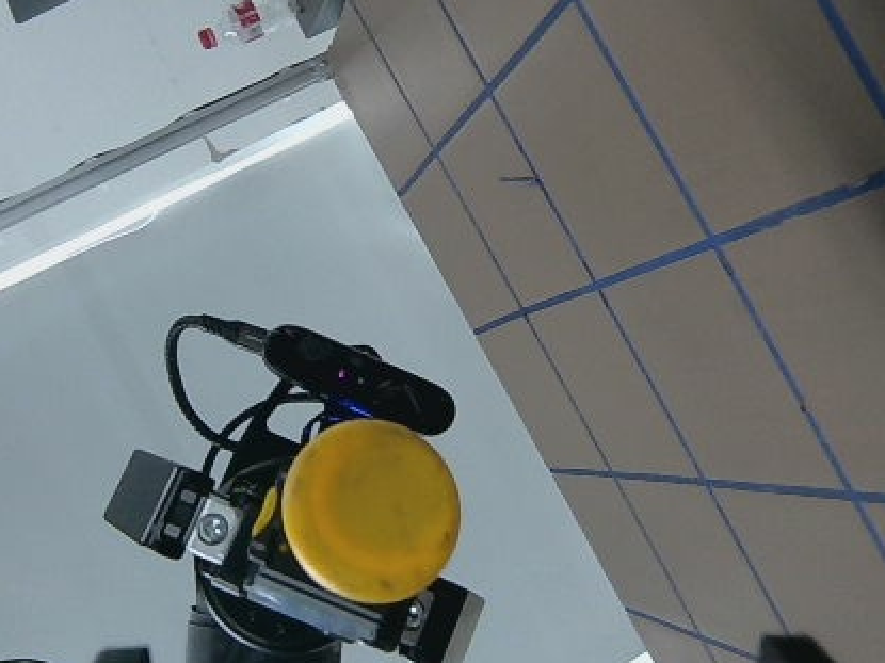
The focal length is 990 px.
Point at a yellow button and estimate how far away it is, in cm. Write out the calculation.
Location: (369, 497)
Opposite edges: (371, 421), (371, 602)
Size in the image = 602 − 421 = 181 px
Real size ≈ 3.9 cm
Depth = focal length × real size / size in the image = 990 × 3.9 / 181 = 21.3 cm
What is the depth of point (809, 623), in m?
0.994
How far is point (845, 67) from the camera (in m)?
0.604
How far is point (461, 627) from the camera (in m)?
0.315
